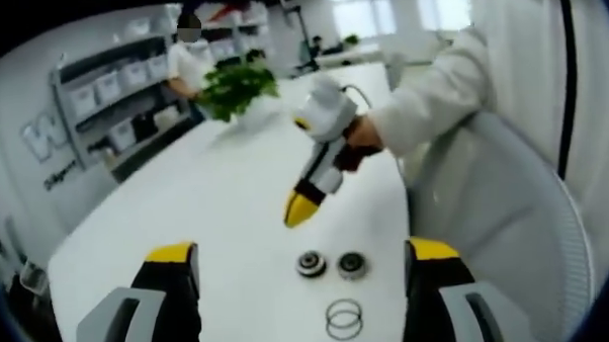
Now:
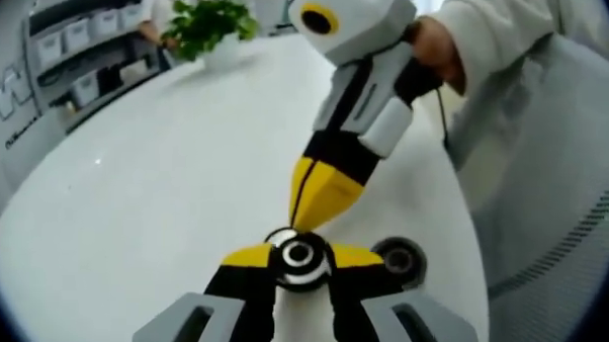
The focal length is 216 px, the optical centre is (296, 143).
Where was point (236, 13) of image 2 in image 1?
[259, 81]
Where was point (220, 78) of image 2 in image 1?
[253, 136]
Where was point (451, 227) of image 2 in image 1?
[393, 243]
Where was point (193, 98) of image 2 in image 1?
[236, 158]
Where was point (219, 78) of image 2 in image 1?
[253, 136]
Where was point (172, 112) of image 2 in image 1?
[222, 171]
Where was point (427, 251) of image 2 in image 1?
[375, 255]
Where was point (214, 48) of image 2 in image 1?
[245, 110]
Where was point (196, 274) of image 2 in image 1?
[259, 271]
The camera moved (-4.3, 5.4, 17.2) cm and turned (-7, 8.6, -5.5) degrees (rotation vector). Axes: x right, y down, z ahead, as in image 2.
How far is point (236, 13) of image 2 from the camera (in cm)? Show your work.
Same point in image 1: (259, 81)
Lens distortion: too large to triangulate
Depth by eye ~ 59.9 cm
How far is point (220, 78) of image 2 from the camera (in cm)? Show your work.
Same point in image 1: (253, 136)
Lens distortion: too large to triangulate
Depth by eye ~ 62.2 cm
